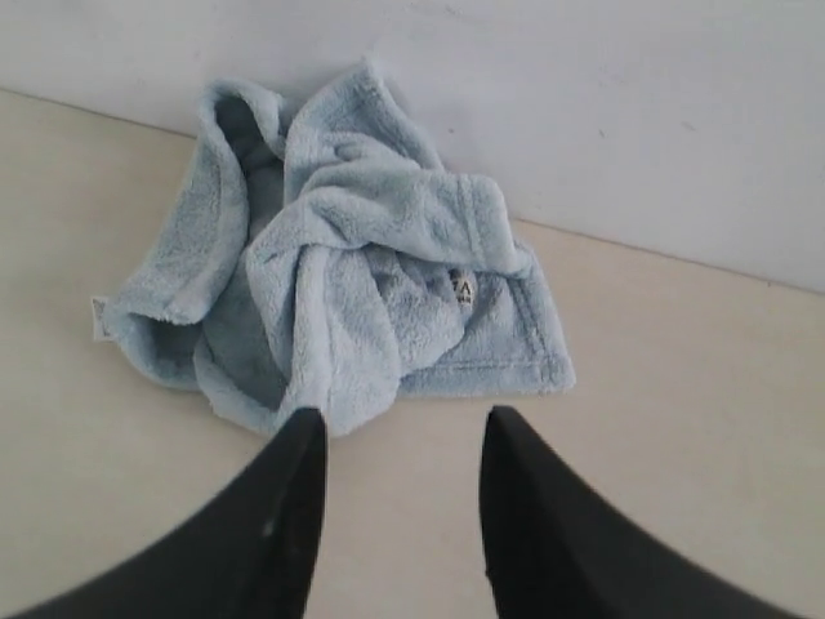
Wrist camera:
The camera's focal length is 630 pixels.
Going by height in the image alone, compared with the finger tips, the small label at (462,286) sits higher.
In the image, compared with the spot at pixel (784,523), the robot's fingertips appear higher.
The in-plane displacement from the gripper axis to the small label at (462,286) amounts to 3.7 cm to the right and 7.5 cm down.
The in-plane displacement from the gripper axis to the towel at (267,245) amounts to 7.5 cm to the left and 3.1 cm down.
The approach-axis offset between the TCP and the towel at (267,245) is 23.4 cm.
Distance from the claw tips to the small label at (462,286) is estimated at 29.7 cm.
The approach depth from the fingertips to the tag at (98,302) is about 29.0 cm.
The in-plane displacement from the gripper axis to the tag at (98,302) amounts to 20.1 cm to the left and 8.7 cm down.
